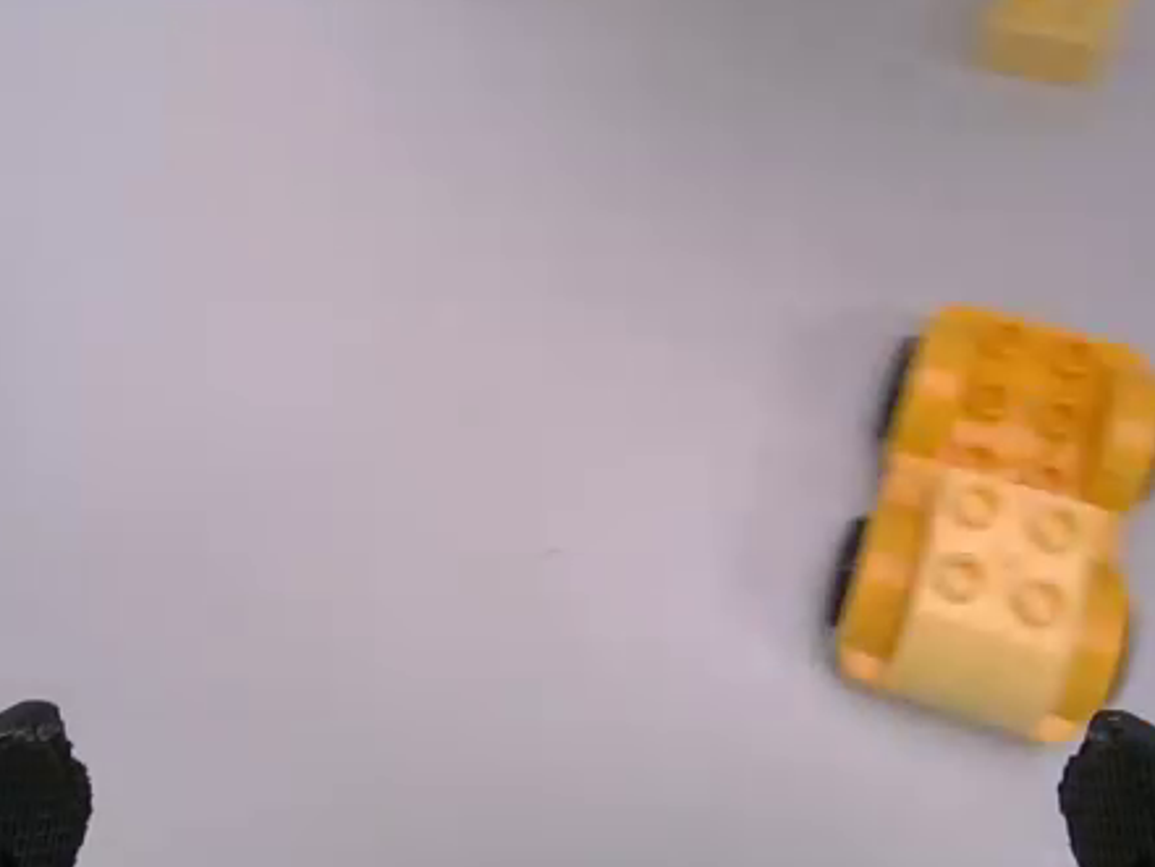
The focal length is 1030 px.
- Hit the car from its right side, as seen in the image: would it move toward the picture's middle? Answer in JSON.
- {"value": "yes"}
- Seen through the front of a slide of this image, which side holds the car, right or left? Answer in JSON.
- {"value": "right"}
